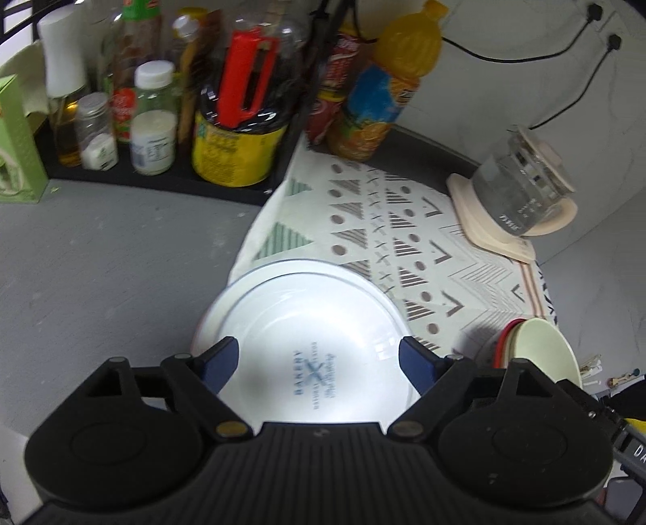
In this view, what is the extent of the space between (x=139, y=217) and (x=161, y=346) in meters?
0.148

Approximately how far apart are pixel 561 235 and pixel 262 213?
1.058 m

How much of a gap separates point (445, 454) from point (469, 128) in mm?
592

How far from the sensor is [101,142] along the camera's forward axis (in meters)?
0.251

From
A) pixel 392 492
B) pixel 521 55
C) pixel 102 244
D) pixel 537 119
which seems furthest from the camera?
pixel 537 119

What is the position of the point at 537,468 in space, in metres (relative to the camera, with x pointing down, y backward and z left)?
(0.041, -0.038, -0.044)

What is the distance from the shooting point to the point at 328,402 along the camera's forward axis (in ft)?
0.827

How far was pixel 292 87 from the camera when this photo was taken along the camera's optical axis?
0.806 feet

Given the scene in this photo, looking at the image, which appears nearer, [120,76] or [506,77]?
[120,76]

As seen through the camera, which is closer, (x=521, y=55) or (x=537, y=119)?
(x=521, y=55)

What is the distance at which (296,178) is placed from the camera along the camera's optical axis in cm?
38.6

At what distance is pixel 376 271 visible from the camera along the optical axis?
36.1cm

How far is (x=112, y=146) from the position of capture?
0.268 m

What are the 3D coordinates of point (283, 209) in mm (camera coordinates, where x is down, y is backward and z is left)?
(-72, -356, 43)

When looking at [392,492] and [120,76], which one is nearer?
[392,492]

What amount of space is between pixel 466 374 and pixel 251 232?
10.03 inches

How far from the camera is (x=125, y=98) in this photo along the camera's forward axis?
0.792 ft

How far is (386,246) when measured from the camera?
388mm

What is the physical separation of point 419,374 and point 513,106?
566 millimetres

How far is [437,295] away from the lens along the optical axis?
38.2cm

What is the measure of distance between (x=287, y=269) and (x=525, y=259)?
493 mm

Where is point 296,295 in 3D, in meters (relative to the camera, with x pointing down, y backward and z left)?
(0.024, -0.276, 0.021)

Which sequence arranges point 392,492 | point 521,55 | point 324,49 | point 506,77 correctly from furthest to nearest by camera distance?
point 506,77
point 521,55
point 324,49
point 392,492
